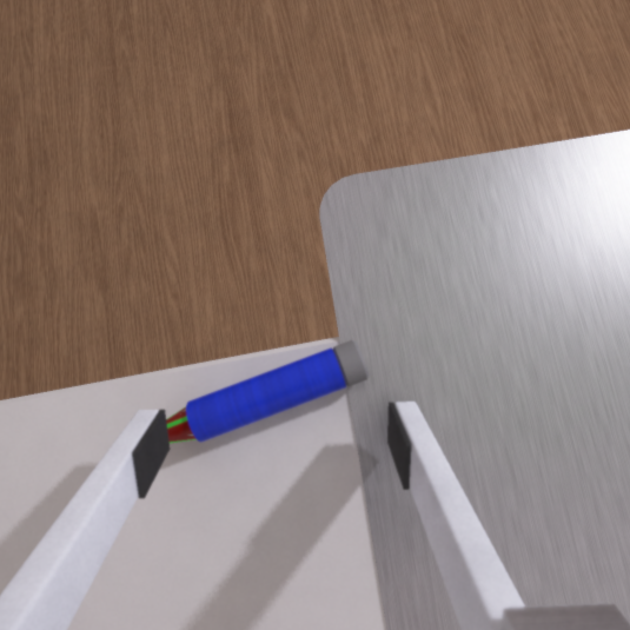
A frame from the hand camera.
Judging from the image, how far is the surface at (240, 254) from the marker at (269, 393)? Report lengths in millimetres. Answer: ~995 millimetres
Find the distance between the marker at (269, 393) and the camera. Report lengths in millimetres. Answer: ~145 millimetres
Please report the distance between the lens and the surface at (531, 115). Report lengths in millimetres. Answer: ~1149 millimetres
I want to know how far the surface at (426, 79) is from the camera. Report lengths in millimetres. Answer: ~1186 millimetres
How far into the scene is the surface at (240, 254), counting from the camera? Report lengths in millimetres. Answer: ~1107 millimetres
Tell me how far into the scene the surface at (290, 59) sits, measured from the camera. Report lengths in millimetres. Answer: ~1220 millimetres
